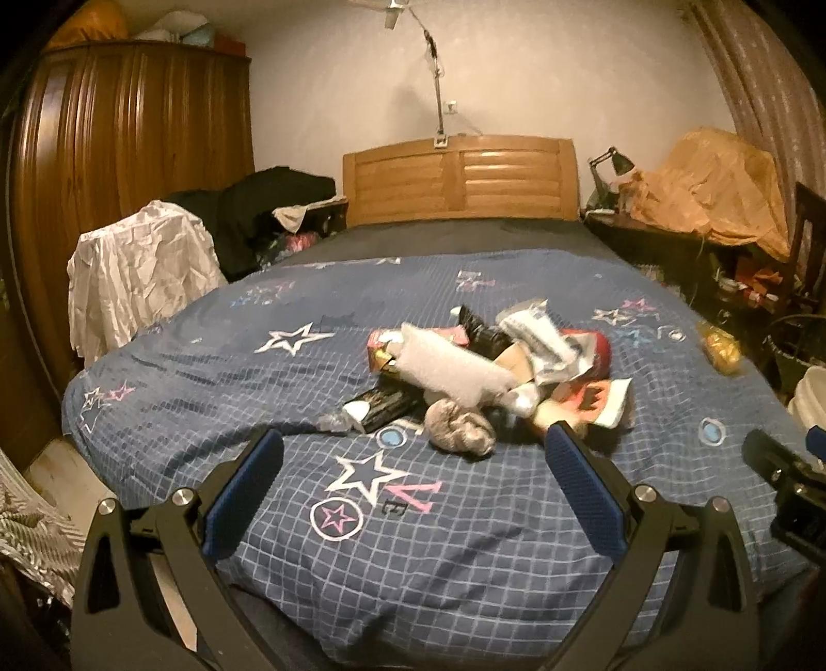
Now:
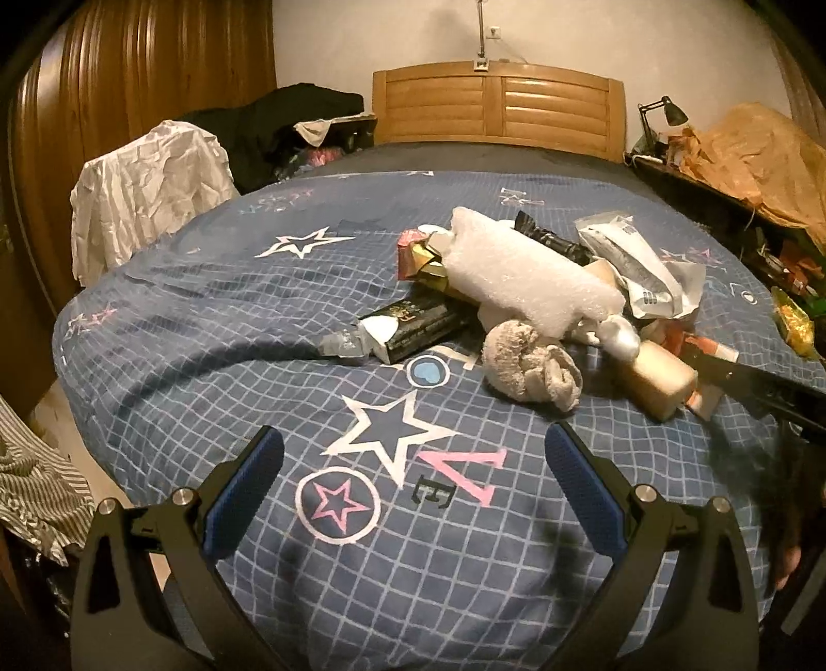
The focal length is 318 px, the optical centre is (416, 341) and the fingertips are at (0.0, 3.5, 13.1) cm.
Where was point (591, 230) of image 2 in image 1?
[510, 320]
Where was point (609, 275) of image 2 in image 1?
[519, 355]
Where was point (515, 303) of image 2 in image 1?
[442, 388]
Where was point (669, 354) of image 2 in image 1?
[563, 407]
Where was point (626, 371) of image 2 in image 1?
[530, 424]
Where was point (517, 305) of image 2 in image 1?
[443, 389]
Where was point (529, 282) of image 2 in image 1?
[450, 374]
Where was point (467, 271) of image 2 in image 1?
[410, 369]
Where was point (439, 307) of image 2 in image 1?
[397, 393]
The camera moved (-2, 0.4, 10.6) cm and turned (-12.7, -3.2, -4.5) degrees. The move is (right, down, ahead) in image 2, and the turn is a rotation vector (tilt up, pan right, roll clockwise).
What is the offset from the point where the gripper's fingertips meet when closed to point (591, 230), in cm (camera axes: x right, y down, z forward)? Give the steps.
In image 1: (510, 320)
Lens distortion: too large to triangulate
Depth ~ 24.0 cm
Right of the camera ~ 15.6 cm
Down from the camera ~ -9.9 cm
From the fingertips = (right, down, depth) - fingertips = (15.6, -9.9, 24.0) - (0.0, 3.5, 13.1) = (15.6, -13.4, 10.9) cm
If I closed now, would that point be between the fingertips? no
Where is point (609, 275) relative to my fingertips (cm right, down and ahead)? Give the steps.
In image 1: (519, 355)
Lens distortion: too large to triangulate
Depth ~ 21.0 cm
Right of the camera ~ 14.9 cm
Down from the camera ~ -5.1 cm
From the fingertips = (right, down, depth) - fingertips = (14.9, -5.1, 21.0) - (0.0, 3.5, 13.1) = (14.9, -8.6, 7.9) cm
If I closed now, would that point be between the fingertips? no
